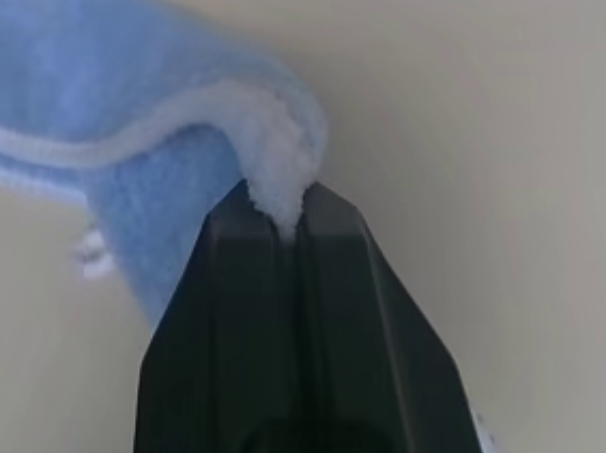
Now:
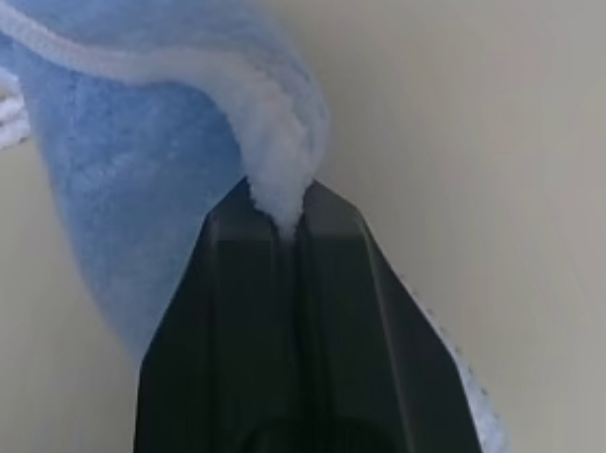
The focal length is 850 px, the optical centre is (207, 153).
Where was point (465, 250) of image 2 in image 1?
[485, 375]
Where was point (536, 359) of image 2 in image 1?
out of view
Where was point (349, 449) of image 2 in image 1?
on the gripper
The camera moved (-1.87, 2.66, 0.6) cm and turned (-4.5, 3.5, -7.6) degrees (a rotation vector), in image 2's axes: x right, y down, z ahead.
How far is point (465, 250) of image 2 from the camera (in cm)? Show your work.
Match in image 1: (485, 375)
Lens distortion: small
Corrected for the turn = (485, 375) rotated by (4.5, -3.5, 7.6) degrees = (398, 332)
Parallax in y = 332 - 250 = 82 px
Pixels from centre = 332 - 153 = 179 px
Depth = (focal length * move down - pixels from centre * move ahead) / parallax = (850 * 2.66 - 179 * 0.6) / 82 = (2261 - 107.4) / 82 = 2153.6 / 82 = 26.3 cm
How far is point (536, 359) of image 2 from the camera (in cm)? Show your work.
Match in image 1: out of view, so can't triangulate
Depth by eye: about 24.2 cm
